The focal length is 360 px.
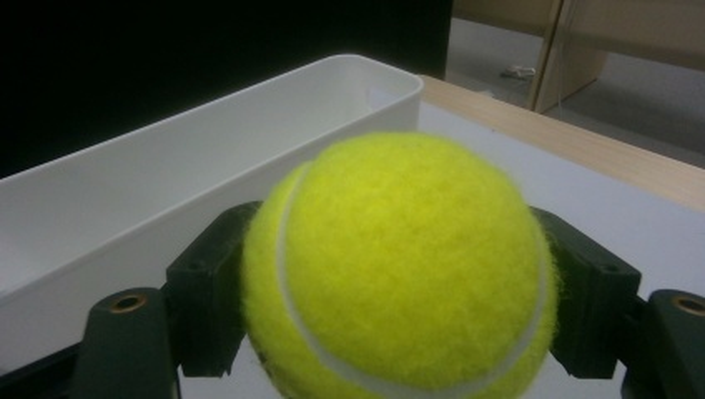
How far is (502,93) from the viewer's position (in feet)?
6.003

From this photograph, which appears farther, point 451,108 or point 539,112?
point 539,112

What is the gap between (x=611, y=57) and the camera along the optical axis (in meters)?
2.035

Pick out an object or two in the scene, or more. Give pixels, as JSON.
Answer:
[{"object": "yellow-green felt tennis ball", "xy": [399, 266]}]

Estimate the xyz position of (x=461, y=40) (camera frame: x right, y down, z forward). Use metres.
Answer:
(0.738, -1.068, 2.426)

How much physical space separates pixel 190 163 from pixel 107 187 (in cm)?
5.2

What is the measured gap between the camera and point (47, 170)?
0.206 metres

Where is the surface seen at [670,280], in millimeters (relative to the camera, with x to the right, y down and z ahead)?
(199, 51, 224)

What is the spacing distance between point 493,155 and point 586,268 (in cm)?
28.7

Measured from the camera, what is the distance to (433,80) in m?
0.519

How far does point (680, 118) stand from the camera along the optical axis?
1.539m

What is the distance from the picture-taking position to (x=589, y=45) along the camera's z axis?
137.0 cm

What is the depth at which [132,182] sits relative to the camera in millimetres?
237

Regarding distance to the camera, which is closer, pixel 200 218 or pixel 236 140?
pixel 200 218

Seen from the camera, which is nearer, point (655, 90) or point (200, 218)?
point (200, 218)

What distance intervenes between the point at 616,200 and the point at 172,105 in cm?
108.4

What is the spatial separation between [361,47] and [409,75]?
1.180 m

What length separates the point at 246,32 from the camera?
1.060 m
